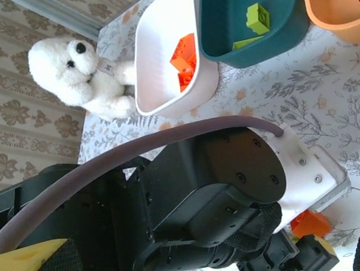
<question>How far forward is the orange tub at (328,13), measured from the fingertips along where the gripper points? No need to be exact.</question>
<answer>34 centimeters</answer>
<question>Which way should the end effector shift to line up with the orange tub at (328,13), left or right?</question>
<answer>right</answer>
